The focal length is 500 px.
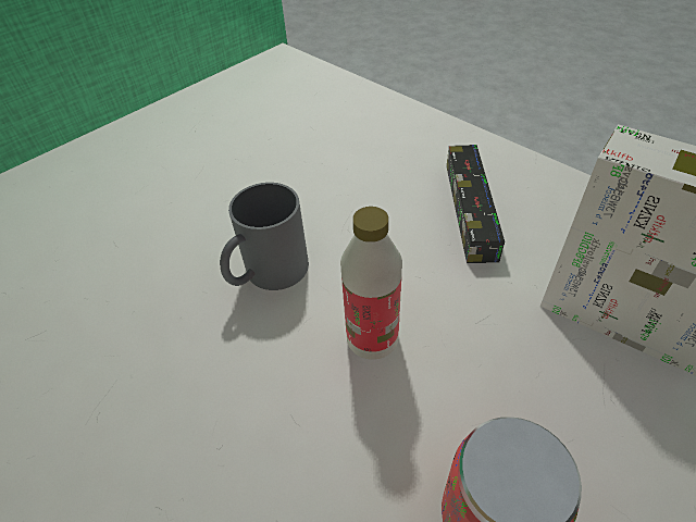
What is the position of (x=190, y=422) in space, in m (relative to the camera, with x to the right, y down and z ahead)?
(-0.153, 0.157, 0.489)

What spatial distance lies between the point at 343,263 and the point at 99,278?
34.8 centimetres

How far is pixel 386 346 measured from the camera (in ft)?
1.689

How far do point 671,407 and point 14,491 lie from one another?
611 mm

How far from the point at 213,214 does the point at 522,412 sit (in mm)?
460

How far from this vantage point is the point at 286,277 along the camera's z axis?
58.5 centimetres

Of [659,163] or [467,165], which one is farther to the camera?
[467,165]

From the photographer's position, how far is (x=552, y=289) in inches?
21.08

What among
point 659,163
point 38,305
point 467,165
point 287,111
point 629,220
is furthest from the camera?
point 287,111

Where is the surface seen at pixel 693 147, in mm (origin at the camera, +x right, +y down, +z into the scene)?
(286, -94, 417)

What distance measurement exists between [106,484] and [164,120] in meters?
0.610

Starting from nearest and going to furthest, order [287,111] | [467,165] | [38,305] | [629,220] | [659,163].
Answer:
[659,163]
[629,220]
[38,305]
[467,165]
[287,111]

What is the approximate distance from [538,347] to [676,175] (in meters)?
0.215

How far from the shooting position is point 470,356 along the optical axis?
524 mm

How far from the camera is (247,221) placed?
0.593 metres

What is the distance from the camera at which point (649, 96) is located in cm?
214.7

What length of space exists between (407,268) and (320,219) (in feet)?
0.469

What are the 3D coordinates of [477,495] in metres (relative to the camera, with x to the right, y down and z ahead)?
(0.086, 0.156, 0.334)

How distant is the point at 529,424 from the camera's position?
1.198ft

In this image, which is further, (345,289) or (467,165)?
(467,165)

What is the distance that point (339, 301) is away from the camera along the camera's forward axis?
0.580 meters

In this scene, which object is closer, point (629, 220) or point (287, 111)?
point (629, 220)

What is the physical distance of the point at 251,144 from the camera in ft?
2.631
